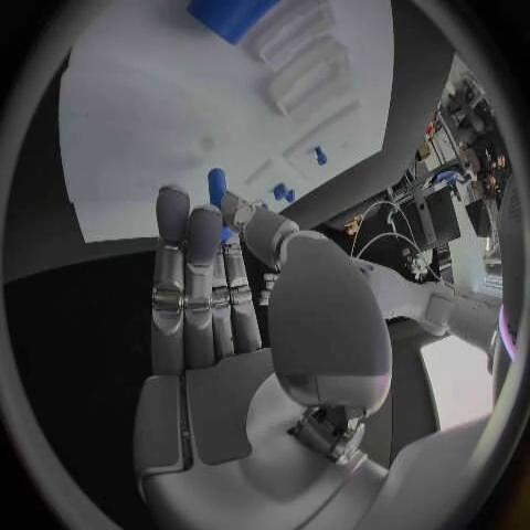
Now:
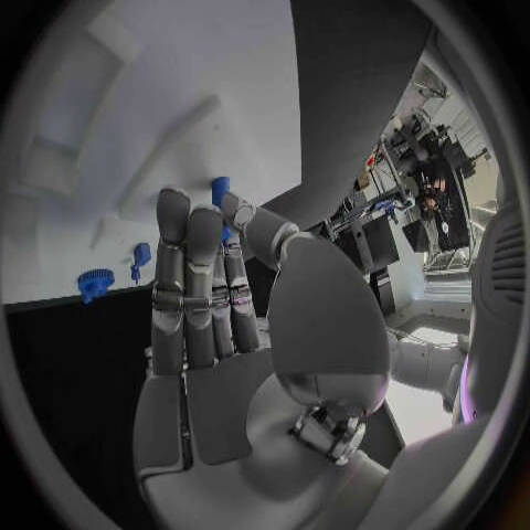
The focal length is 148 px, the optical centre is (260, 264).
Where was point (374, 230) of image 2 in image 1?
[437, 203]
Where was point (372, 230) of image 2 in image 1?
[435, 202]
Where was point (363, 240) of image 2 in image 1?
[426, 212]
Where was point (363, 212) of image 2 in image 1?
[425, 183]
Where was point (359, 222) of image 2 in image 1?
[421, 193]
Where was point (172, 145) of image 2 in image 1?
[332, 122]
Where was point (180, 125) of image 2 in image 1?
[339, 113]
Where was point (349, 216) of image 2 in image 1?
[411, 187]
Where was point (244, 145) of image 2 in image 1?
[359, 126]
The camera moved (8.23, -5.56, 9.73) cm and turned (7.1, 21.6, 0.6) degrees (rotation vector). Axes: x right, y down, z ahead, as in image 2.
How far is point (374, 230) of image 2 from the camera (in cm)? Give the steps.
Same point in image 1: (437, 203)
Lens distortion: too large to triangulate
Estimated depth ≈ 90.7 cm
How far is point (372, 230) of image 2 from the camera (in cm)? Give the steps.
Same point in image 1: (435, 202)
Lens distortion: too large to triangulate
Estimated depth ≈ 91.8 cm
